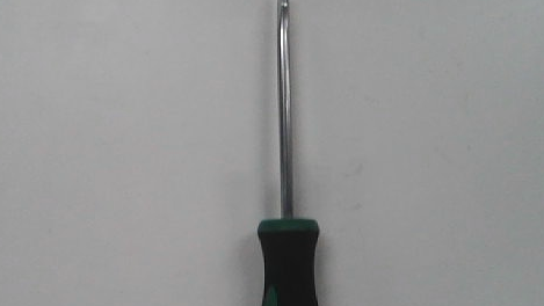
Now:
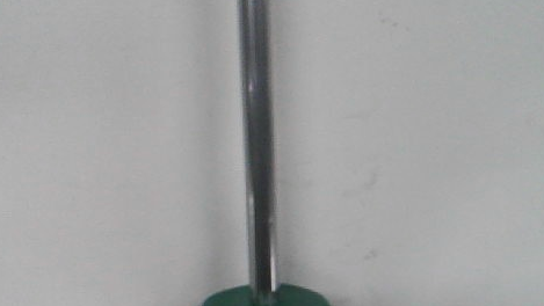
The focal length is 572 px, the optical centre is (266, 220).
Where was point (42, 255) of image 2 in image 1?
[215, 190]
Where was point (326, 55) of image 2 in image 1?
[354, 113]
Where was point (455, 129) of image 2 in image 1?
[413, 151]
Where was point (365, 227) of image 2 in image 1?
[368, 194]
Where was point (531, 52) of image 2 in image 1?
[450, 120]
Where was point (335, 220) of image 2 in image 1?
[353, 190]
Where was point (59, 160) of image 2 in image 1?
[230, 148]
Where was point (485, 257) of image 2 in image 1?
[426, 215]
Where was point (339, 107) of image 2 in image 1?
[359, 136]
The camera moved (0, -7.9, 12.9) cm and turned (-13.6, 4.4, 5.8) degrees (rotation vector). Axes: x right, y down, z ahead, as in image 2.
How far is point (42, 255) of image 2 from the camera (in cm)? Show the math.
In image 1: (215, 190)
Lens distortion: small
With the camera's turn undone = (215, 190) rotated by (13.6, -4.4, -5.8) degrees = (157, 57)
Parallax in y = 57 - 255 = -198 px
Pixels from centre = 57 - 220 = -163 px
Depth = (focal length · move down - pixels from centre · move ahead) / parallax = (572 · (-7.9) - (-163) · 12.9) / (-198) = (-4518.8 - (-2102.7)) / (-198) = -2416.1 / (-198) = 12.2 cm
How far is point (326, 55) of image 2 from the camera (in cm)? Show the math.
In image 1: (354, 113)
Lens distortion: small
With the camera's turn undone = (354, 113) rotated by (13.6, -4.4, -5.8) degrees = (295, -42)
Parallax in y = -42 - 55 = -97 px
Pixels from centre = -42 - 220 = -262 px
Depth = (focal length · move down - pixels from centre · move ahead) / parallax = (572 · (-7.9) - (-262) · 12.9) / (-97) = (-4518.8 - (-3379.8)) / (-97) = -1139 / (-97) = 11.7 cm
